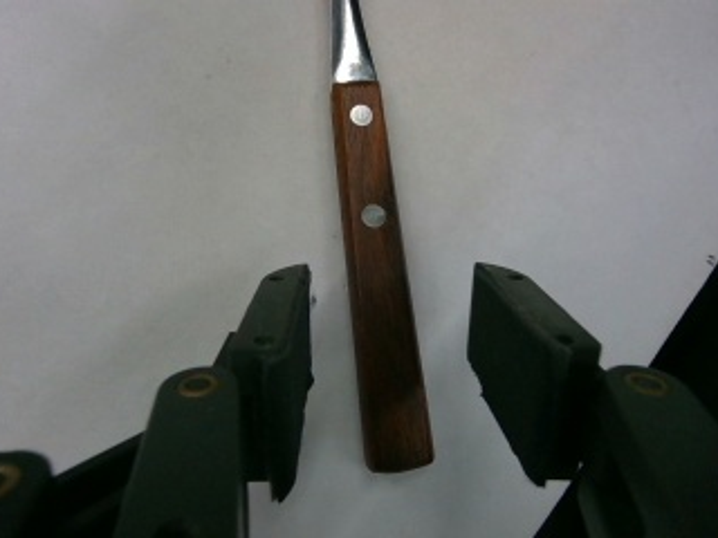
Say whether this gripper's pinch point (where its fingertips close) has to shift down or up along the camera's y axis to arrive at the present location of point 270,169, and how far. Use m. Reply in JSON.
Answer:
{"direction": "up", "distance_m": 0.034}

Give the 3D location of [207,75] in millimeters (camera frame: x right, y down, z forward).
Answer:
(-42, -53, 133)

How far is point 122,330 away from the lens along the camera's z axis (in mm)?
121

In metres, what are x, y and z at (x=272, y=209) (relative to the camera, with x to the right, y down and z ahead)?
(-0.023, -0.016, 0.129)

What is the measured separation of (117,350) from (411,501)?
0.269 feet

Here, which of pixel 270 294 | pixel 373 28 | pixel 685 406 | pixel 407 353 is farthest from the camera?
pixel 373 28

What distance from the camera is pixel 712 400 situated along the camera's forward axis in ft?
0.44

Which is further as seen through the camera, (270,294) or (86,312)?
(86,312)

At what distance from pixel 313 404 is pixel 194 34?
106 millimetres

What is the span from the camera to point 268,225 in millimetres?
128

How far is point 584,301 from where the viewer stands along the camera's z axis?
13.3 cm

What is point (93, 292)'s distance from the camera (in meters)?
0.12

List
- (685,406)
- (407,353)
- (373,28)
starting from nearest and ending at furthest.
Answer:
(685,406), (407,353), (373,28)

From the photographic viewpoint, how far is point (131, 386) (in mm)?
119

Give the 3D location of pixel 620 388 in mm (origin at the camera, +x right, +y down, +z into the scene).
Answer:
(36, 16, 67)

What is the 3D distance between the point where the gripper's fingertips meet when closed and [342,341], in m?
0.02

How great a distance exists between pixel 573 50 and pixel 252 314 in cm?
12.6

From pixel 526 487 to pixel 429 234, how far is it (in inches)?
2.74

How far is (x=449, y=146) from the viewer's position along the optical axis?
0.14m

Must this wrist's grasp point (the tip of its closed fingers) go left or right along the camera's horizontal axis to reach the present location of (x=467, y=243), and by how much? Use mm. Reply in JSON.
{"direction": "right", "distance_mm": 22}

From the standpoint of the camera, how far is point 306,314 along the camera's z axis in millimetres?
92

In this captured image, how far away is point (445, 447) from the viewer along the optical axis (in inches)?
4.86

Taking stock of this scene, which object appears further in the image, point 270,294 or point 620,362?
point 620,362

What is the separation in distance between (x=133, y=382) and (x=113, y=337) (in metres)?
0.01

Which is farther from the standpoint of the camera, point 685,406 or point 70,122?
point 70,122

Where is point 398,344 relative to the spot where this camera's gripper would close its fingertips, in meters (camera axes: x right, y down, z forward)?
(0.002, 0.010, 0.004)

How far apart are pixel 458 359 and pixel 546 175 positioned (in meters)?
0.06
